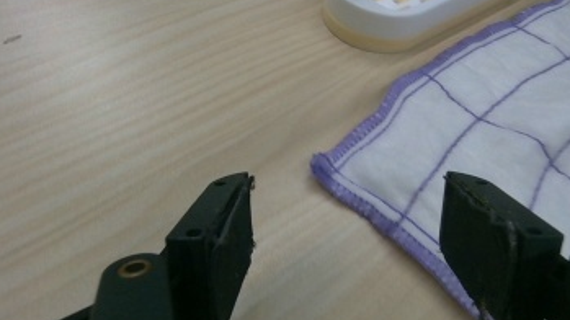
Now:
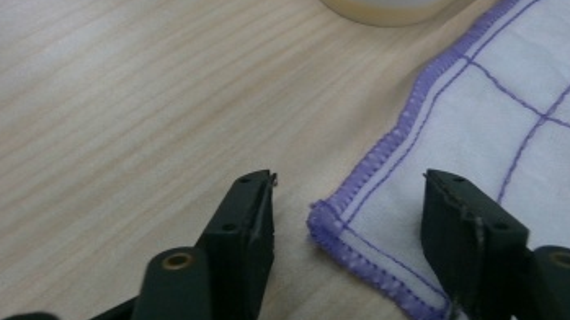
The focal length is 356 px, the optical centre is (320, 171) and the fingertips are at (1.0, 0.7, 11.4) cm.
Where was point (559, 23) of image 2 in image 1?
[496, 62]
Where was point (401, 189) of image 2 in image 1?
[377, 152]
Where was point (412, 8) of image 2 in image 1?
[394, 41]
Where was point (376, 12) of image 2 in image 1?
[368, 40]
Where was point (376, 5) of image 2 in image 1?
[368, 36]
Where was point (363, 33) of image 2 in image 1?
[358, 55]
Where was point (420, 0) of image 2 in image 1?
[400, 35]
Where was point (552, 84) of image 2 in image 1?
[487, 98]
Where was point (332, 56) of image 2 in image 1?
[334, 67]
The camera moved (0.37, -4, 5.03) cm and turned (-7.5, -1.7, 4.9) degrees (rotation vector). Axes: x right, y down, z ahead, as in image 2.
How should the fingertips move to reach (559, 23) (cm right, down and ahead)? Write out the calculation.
Match in image 1: (496, 62)
Lens distortion: small
Corrected for the turn = (496, 62) rotated by (7.5, 1.7, -4.9) degrees = (507, -10)
Shift in x = 507 - 559 = -52 px
Pixels from centre = 507 - 320 = 187 px
Depth = (focal length * move right - pixels from centre * move ahead) / shift = (356 * 0.37 - 187 * 5.03) / (-52) = (131.72 - 940.61) / (-52) = -808.89 / (-52) = 15.6 cm
Right of the camera ~ 10.6 cm
Down from the camera ~ -6.6 cm
From the fingertips = (right, down, depth) - fingertips = (10.6, -6.6, 15.6) - (1.0, 0.7, 11.4) = (9.6, -7.3, 4.2) cm
Between the fingers? no
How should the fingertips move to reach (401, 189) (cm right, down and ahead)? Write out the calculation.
Match in image 1: (377, 152)
Lens distortion: small
Corrected for the turn = (377, 152) rotated by (7.5, 1.7, -4.9) degrees = (385, 99)
Shift in y = 99 - 189 = -90 px
Pixels from centre = 99 - 171 = -72 px
Depth = (focal length * move down - pixels from centre * move ahead) / shift = (356 * (-4) - (-72) * 5.03) / (-90) = (-1424 - (-362.16)) / (-90) = -1061.84 / (-90) = 11.8 cm
Right of the camera = (x - centre x) * depth / focal length = (401 - 320) * 11.8 / 356 = 2.7 cm
Down from the camera = (y - centre y) * depth / focal length = (189 - 171) * 11.8 / 356 = 0.6 cm
From the fingertips = (right, down, depth) - fingertips = (2.7, 0.6, 11.8) - (1.0, 0.7, 11.4) = (1.7, -0.1, 0.4) cm
Between the fingers? yes
